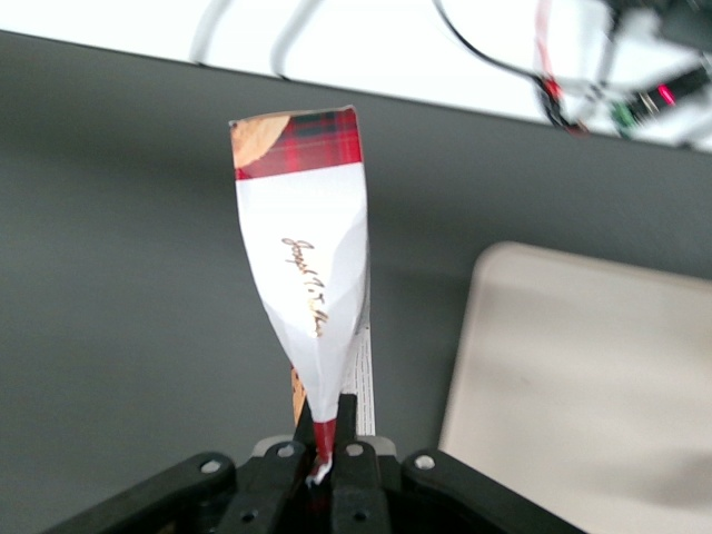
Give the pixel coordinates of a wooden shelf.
I can't see the wooden shelf here.
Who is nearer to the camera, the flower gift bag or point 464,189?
The camera can't see the flower gift bag from here.
